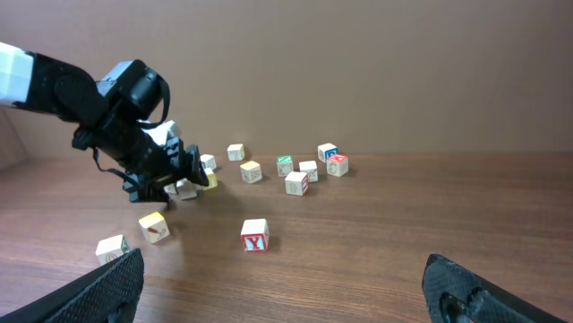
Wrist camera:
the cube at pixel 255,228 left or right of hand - Left.
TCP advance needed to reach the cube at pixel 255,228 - 0.238 metres.
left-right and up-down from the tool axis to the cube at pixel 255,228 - 0.039 metres to the left, 0.168 metres down.
